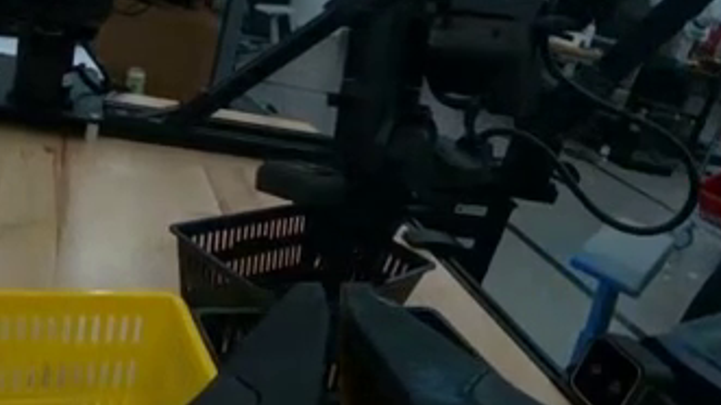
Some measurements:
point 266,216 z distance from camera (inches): 19.7
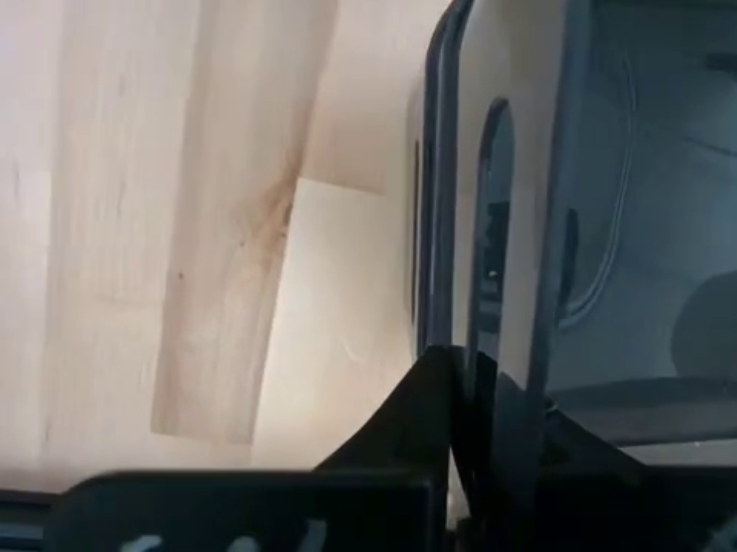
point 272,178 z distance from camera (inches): 8.1
